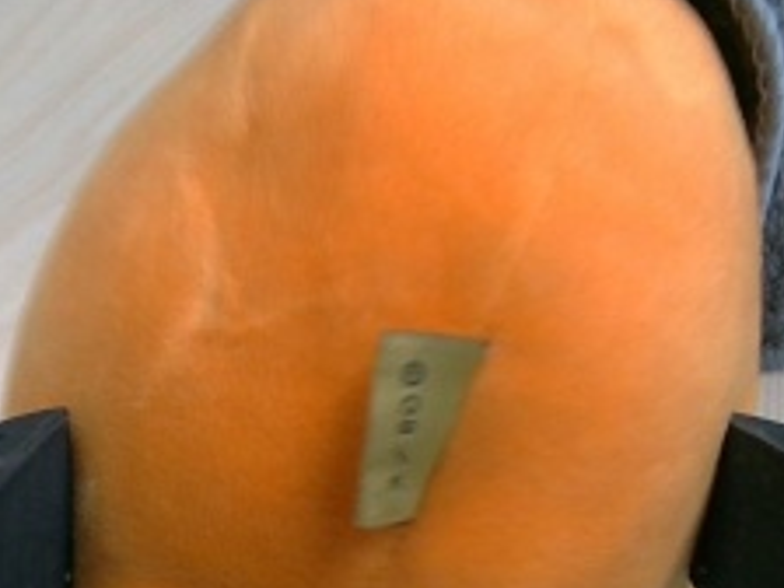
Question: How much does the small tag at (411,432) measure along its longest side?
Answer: around 2.0 cm

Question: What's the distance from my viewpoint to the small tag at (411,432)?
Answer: Maybe 7.5 cm.

